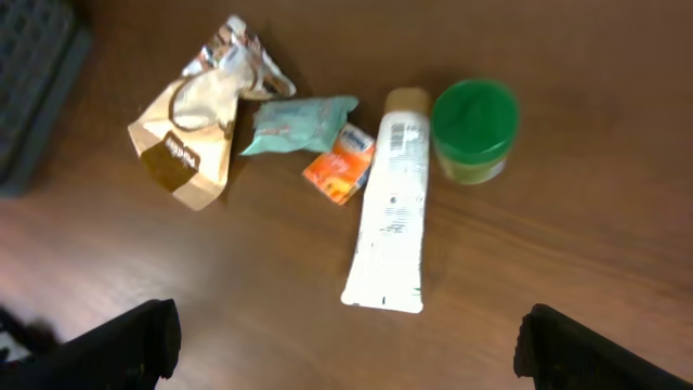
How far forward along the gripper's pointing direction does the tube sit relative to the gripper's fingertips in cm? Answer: About 22.4 cm
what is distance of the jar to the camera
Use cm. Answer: About 27.7 cm
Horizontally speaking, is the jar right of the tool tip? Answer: Yes
